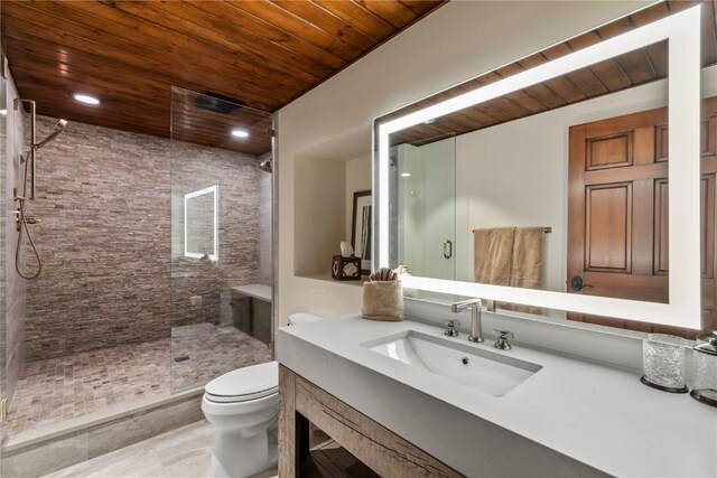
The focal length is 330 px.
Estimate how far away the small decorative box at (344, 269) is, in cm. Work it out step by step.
Edges: (331, 268), (361, 268)
Physical span ~ 20.3 cm
Apparent span = 361 - 331 = 30 px
Depth = focal length * physical span / apparent span = 330 * 20.3 / 30 = 223.3 cm
